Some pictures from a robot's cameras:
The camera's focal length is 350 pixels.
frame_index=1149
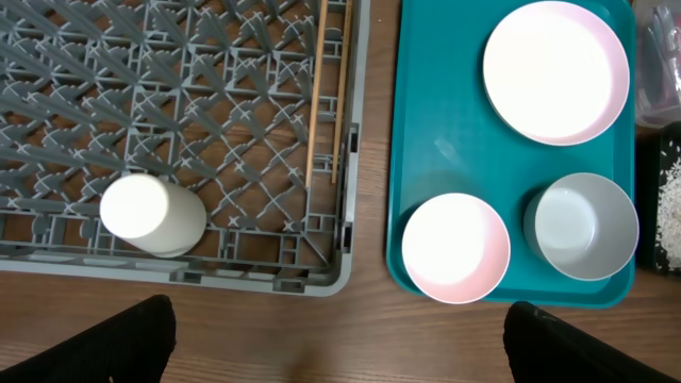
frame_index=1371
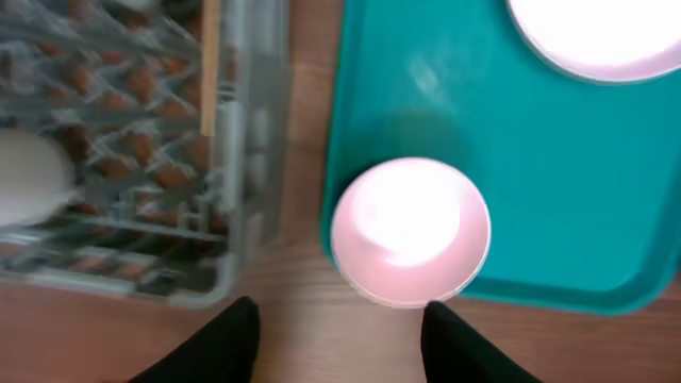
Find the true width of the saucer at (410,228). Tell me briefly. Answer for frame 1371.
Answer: I'd estimate 4.8 in.
